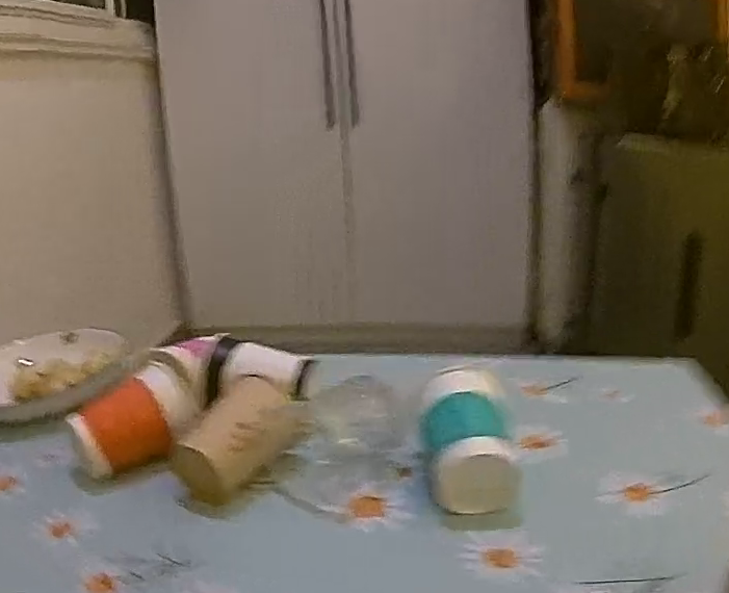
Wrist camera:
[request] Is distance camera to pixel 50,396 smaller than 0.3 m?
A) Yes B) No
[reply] B) No
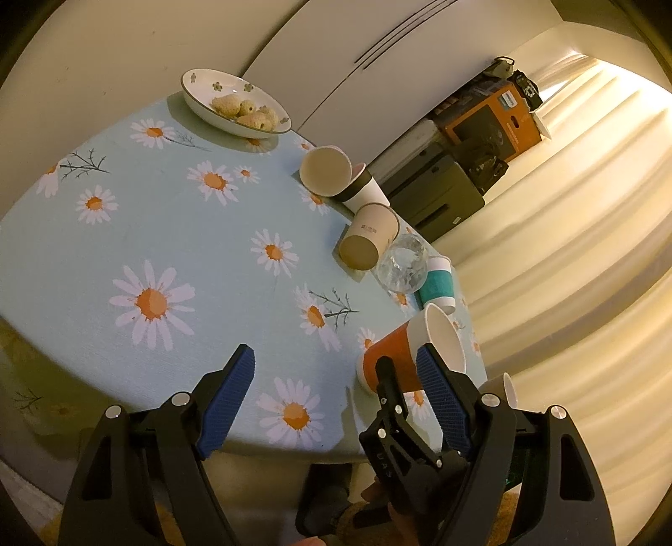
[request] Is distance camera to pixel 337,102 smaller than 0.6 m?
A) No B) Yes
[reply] A) No
